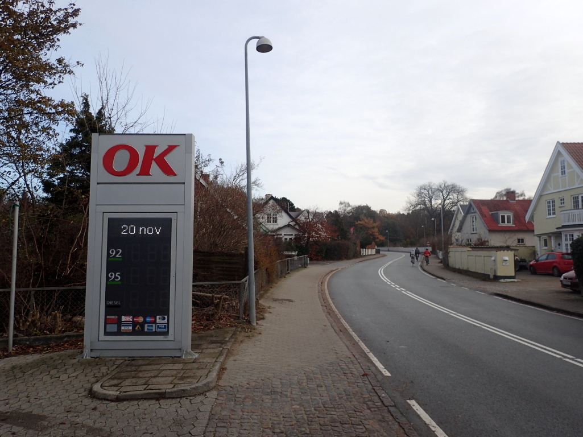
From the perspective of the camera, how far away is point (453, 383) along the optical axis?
6129 millimetres

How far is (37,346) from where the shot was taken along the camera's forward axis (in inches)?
302

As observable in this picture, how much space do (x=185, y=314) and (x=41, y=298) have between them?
3954 millimetres

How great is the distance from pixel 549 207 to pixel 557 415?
34.3m

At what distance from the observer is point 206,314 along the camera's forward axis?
1013 cm

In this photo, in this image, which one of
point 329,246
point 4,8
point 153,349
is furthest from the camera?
point 329,246

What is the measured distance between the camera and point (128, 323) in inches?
269

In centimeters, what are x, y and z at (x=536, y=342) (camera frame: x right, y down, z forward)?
(528, 268, 896)

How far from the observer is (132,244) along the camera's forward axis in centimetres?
696

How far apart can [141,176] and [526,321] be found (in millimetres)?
10979

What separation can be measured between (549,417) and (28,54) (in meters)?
11.5

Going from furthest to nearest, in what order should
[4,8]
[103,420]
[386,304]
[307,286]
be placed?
[307,286]
[386,304]
[4,8]
[103,420]

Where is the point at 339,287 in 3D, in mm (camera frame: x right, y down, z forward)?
(2524, 3621, 21922)

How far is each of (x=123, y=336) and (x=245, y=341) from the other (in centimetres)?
248

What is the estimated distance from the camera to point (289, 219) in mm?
66125

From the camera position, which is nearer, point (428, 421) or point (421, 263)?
point (428, 421)

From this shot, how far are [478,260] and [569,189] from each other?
36.2ft

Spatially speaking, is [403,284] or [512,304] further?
[403,284]

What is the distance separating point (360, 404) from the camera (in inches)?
203

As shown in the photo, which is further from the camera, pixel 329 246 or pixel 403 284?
pixel 329 246

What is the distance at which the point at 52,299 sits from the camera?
8.82 m

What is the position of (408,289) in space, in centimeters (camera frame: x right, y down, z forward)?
(582, 354, 2072)

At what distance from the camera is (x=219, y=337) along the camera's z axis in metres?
8.19
